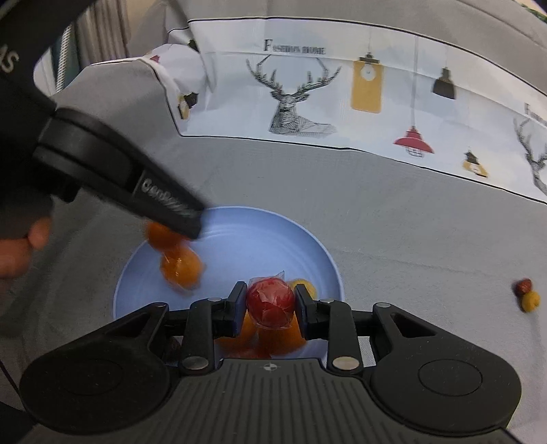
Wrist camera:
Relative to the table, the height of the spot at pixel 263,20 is 21 cm.
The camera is 20 cm above the table.
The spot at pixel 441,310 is 0 cm above the table.
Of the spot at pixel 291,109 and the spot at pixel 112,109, the spot at pixel 112,109 is higher.
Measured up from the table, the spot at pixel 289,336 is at 3 cm.
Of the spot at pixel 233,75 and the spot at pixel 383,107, the spot at pixel 383,107 is lower.
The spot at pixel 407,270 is 0 cm above the table.
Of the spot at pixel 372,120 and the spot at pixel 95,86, the spot at pixel 95,86 is higher.
